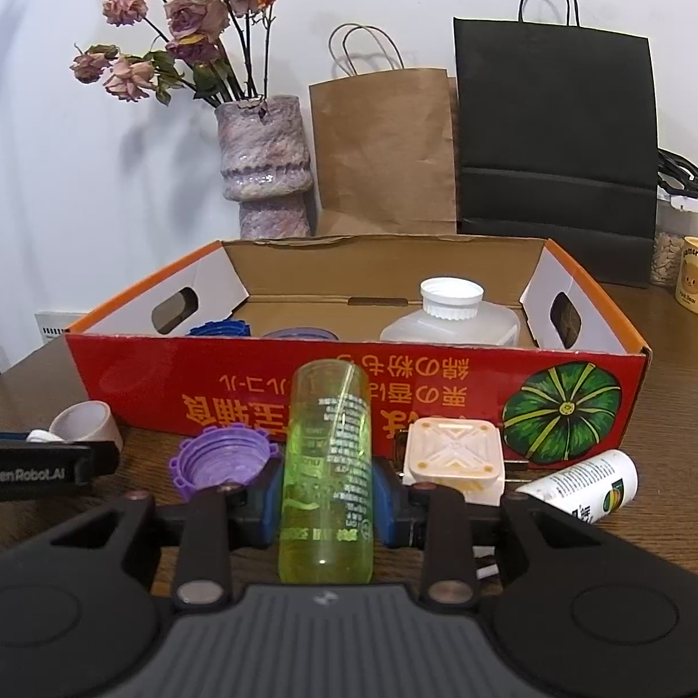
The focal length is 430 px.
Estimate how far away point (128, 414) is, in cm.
26.0
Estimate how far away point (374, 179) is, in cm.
55.1
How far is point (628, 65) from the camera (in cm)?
31.1
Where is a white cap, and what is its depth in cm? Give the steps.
Location: (448, 297)
Endpoints: (422, 298), (482, 298)
Size in the image = 482 - 422 = 60 px
Physical size ≈ 3.9 cm
Depth = focal length × physical size / size in the image = 430 × 3.9 / 60 = 27.9 cm
